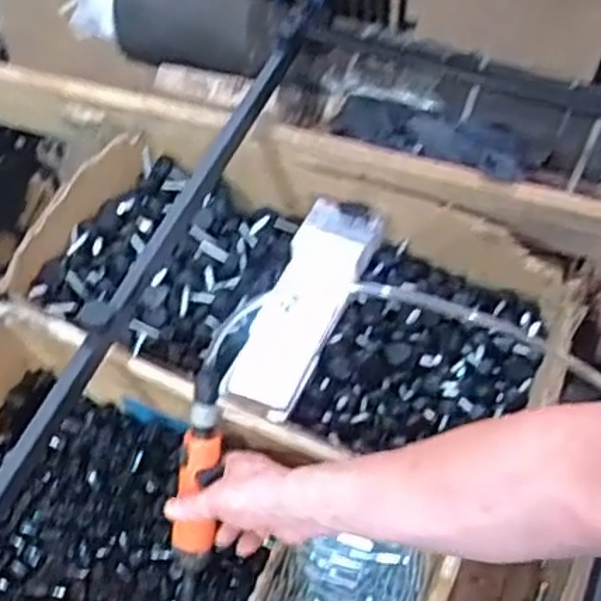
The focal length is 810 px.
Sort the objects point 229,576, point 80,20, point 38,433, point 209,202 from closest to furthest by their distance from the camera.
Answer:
point 38,433 < point 229,576 < point 209,202 < point 80,20

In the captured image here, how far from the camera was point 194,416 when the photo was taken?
0.746m

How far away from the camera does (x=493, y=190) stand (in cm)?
92.7

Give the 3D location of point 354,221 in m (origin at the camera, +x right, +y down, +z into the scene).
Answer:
(0.061, -0.090, 0.971)

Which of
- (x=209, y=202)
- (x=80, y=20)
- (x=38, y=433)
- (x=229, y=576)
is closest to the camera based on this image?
(x=38, y=433)

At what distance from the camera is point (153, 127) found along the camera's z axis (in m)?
1.020

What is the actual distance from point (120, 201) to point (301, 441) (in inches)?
17.90

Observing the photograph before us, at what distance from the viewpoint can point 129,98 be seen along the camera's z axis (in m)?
0.998

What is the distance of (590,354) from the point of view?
1027 mm

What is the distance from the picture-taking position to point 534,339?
0.924m

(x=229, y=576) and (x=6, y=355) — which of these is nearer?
(x=229, y=576)

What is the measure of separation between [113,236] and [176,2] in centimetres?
33.1

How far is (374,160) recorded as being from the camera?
3.127ft

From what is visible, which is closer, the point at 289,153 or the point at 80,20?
the point at 289,153

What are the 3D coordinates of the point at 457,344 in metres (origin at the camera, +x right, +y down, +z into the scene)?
(0.175, 0.052, 0.936)

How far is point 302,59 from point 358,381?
0.400 m

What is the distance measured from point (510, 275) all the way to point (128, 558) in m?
0.523

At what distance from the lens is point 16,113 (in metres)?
1.107

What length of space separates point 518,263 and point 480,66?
231mm

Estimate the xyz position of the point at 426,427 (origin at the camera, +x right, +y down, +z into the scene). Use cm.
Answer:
(13.4, 13.9, 88.0)

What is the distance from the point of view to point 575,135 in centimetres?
93.9

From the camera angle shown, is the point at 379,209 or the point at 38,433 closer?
the point at 38,433

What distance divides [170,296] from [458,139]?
372 mm
